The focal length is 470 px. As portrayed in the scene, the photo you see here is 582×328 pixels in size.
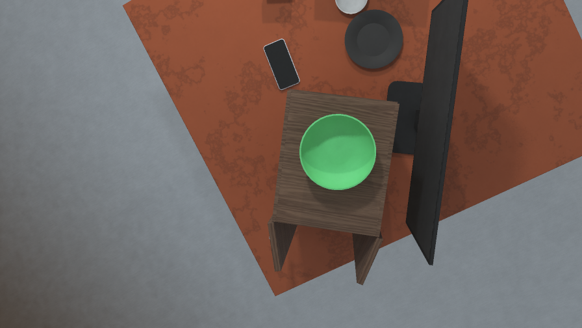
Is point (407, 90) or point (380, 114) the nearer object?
point (380, 114)

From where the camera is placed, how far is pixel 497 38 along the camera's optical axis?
139.6cm

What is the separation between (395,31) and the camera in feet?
4.634

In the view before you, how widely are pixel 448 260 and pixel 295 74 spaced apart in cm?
128.2

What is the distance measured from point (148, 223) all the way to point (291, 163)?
156.5cm

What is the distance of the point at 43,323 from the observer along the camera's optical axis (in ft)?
8.152

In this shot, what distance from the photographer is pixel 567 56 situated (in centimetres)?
138.2

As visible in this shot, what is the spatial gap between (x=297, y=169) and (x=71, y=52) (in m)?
1.772

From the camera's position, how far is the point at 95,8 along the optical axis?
2246 mm

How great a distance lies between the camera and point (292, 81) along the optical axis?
1466 millimetres

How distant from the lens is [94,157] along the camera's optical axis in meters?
2.340

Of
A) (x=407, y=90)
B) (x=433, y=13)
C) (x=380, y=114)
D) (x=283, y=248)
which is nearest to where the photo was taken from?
(x=380, y=114)

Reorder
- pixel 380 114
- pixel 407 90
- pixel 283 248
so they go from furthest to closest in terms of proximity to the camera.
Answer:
pixel 407 90
pixel 283 248
pixel 380 114

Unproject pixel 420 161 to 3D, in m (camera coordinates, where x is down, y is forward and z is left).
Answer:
(-0.008, 1.216, -0.336)

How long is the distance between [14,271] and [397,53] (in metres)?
2.245

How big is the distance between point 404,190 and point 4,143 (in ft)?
6.662

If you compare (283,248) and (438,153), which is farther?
(283,248)

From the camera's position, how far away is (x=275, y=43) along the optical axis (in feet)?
4.783

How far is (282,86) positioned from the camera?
147.2 centimetres

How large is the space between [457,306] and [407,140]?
1.177m

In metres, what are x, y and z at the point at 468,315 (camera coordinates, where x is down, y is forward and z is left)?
(0.725, 2.242, -0.846)

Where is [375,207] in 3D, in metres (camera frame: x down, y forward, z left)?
(0.091, 0.989, -0.179)
